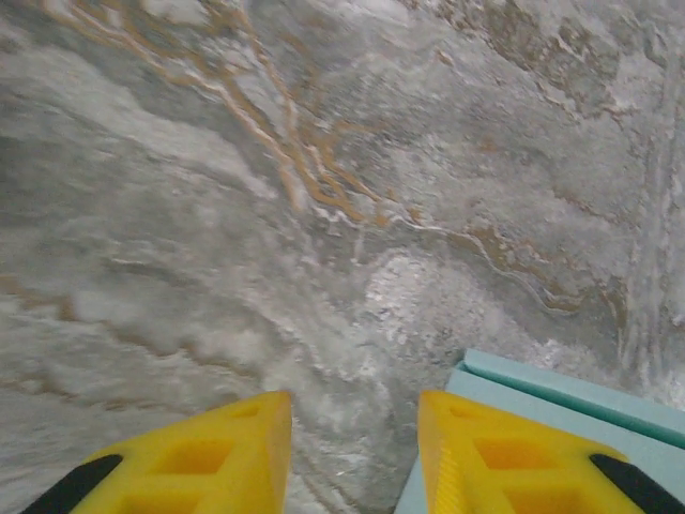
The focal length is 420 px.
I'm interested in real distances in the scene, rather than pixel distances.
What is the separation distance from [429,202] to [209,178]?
0.082 m

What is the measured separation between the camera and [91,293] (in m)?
0.109

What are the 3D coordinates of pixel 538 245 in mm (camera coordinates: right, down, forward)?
(88, -5, 192)

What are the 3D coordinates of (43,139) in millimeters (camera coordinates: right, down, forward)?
(-75, -29, 103)

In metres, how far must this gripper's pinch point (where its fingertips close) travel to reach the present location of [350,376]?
0.054

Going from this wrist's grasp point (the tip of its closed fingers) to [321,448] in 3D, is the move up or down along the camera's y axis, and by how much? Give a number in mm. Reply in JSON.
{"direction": "down", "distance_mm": 29}

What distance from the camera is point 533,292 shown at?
0.191 m

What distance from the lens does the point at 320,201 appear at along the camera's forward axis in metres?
0.139

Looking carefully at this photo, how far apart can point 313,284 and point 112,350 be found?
0.060 m

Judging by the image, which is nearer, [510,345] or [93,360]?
[93,360]

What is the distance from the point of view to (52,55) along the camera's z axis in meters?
0.104

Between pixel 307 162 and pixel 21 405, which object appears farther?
pixel 307 162

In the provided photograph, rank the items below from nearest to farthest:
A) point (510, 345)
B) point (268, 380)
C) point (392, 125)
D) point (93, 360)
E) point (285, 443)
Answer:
point (285, 443)
point (93, 360)
point (268, 380)
point (392, 125)
point (510, 345)

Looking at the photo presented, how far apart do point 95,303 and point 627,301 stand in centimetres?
25.1

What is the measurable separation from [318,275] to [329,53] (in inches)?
2.93

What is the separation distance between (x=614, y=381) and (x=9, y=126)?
0.276m

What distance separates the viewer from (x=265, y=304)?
0.131 meters

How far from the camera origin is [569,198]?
203 millimetres

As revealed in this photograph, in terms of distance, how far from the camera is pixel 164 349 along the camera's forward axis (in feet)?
0.385

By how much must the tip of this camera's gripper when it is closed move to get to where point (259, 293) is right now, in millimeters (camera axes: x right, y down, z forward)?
(-29, -24, 37)

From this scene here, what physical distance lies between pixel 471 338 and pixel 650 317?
0.461 ft

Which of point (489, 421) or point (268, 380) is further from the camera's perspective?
point (268, 380)

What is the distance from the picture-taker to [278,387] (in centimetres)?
13.4

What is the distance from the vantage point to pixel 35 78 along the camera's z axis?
0.335 ft

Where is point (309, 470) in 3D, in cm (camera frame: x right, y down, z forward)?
(-1.3, 7.1, 13.9)

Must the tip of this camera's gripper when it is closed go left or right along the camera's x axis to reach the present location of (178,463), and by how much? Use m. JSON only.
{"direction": "left", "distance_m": 0.030}

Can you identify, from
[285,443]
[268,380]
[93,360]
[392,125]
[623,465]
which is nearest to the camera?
[623,465]
